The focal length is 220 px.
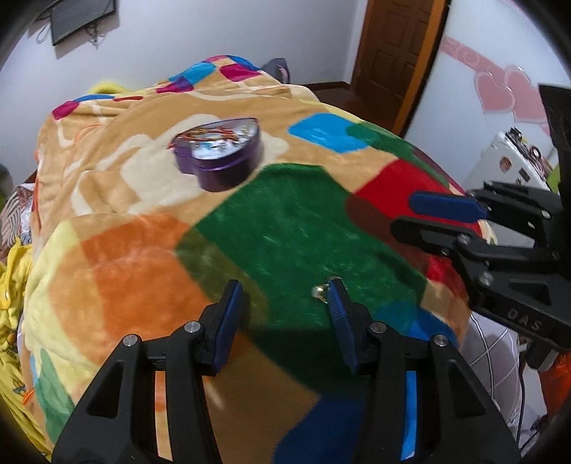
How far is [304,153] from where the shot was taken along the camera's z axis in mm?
230

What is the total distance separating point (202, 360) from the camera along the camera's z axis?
0.207 ft

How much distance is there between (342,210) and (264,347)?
0.406 ft

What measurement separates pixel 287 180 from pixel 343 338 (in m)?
0.149

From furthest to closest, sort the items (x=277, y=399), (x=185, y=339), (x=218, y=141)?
(x=218, y=141)
(x=277, y=399)
(x=185, y=339)

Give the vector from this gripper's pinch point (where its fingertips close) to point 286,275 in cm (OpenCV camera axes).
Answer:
(0.0, -0.5, 1.3)

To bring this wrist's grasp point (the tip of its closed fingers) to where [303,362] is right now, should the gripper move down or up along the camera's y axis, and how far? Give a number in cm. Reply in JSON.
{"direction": "down", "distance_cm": 3.8}

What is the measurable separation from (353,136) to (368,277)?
0.652ft

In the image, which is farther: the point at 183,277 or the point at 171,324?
the point at 183,277

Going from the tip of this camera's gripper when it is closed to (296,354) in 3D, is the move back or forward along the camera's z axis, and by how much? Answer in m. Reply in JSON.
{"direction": "back", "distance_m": 0.023}

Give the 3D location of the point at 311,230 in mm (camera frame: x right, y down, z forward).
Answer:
(19, 0, 168)

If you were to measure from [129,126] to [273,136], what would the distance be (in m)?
0.221

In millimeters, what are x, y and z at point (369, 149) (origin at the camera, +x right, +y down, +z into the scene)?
(102, -98, 242)

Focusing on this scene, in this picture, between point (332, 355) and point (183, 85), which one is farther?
point (183, 85)

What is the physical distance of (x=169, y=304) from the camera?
0.107 meters

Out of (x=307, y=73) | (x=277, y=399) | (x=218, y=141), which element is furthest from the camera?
(x=307, y=73)

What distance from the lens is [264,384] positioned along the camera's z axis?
9.3cm

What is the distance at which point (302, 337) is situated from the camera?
0.115 meters

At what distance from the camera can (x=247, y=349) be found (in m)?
0.105

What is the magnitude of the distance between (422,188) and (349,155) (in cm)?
9.0

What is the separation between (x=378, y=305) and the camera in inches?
5.05

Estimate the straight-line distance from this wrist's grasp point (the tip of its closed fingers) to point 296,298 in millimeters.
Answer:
10

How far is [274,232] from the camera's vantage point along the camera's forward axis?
166 millimetres

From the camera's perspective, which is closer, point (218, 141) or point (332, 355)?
point (332, 355)

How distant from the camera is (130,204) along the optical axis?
0.180m

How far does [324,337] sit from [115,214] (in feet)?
0.629

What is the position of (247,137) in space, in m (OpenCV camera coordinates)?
(-0.036, -0.088, 0.195)
